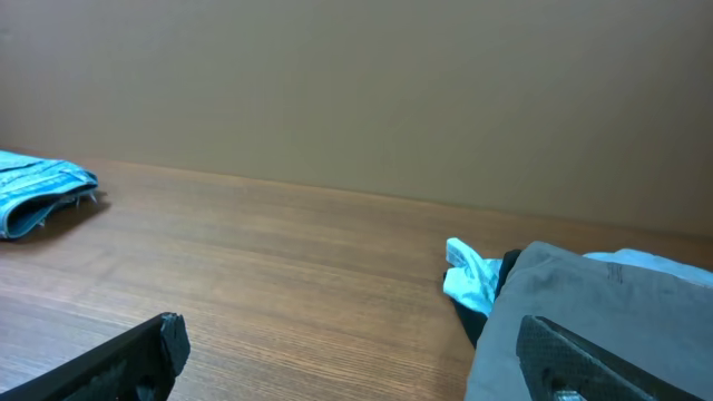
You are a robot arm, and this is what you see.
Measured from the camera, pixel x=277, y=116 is 25 in away.
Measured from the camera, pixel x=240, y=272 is 17 in away.
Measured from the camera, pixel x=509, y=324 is 12 in away.
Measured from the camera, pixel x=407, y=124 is 23 in away.
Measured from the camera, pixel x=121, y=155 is 30 in away.
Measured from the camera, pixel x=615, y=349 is 12 in away.
